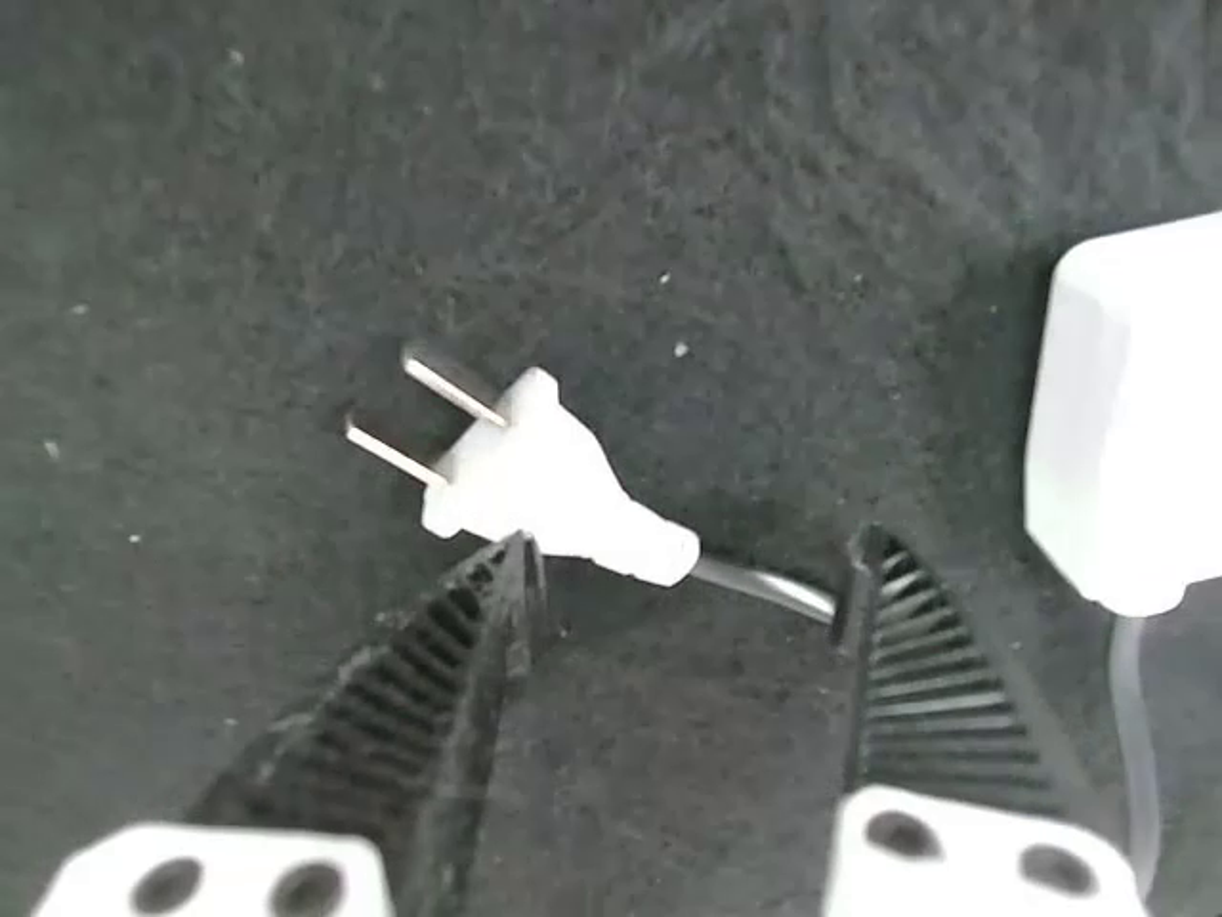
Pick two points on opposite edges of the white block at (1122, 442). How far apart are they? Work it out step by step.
Real span ≈ 5.5 cm
Endpoints: (1122, 234), (1122, 614)
Apparent span = 614 − 234 = 380 px
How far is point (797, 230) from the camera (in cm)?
10.9
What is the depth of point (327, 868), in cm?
7.4
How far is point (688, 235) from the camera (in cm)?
10.7
